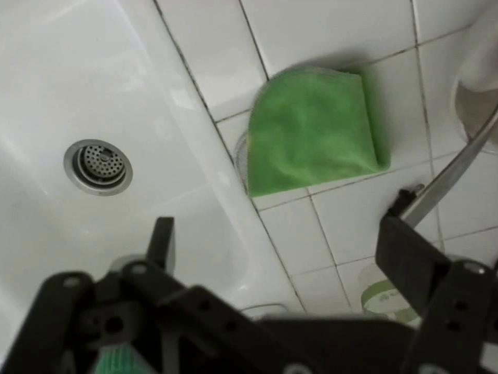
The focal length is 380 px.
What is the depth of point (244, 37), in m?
0.292
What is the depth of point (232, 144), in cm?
34.8
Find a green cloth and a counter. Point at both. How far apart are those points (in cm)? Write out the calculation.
Green cloth: at (314, 132), depth ≈ 31.3 cm
Counter: at (210, 57), depth ≈ 30.2 cm
Offset across the image ≈ 10.4 cm
Depth offset = 31.3 - 30.2 = 1.1 cm
Straight-line distance = √(offset across the image² + depth offset²) = √(10.4² + 1.1²) = 10.5 cm
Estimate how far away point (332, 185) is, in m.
0.371
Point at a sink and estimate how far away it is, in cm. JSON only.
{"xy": [184, 103], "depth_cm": 32.5}
